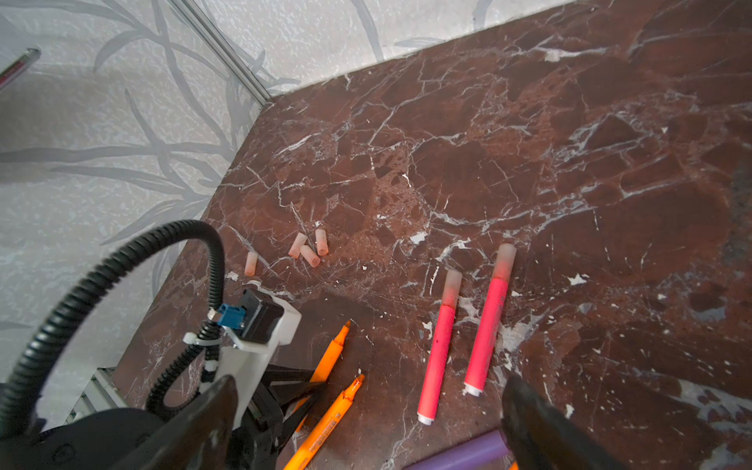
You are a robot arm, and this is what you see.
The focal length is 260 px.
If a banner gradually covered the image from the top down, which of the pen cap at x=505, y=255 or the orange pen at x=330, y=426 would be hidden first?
the pen cap

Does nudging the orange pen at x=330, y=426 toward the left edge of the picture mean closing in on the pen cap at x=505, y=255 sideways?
no

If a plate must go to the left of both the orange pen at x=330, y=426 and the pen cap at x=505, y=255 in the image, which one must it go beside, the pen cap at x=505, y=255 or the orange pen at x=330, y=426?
the orange pen

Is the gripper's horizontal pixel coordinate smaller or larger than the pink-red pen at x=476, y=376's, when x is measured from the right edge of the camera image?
larger

